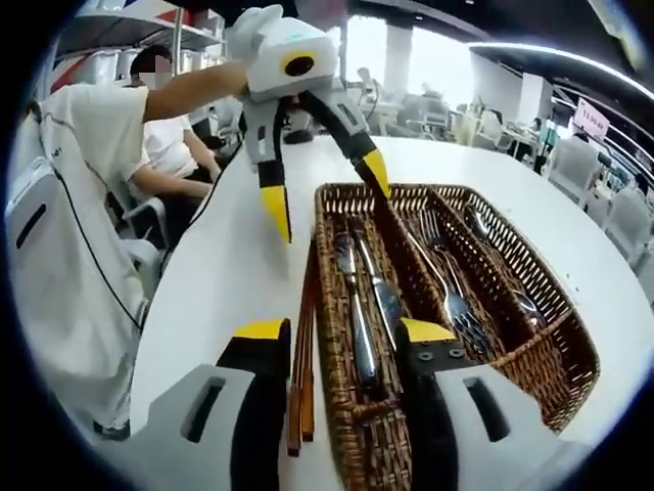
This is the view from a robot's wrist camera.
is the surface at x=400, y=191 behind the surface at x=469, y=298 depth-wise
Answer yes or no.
yes
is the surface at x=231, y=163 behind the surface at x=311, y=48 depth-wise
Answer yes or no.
yes
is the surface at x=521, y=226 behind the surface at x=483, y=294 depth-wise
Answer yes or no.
yes
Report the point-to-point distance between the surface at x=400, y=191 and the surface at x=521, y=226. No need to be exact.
28 centimetres
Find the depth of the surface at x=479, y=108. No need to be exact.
271 centimetres
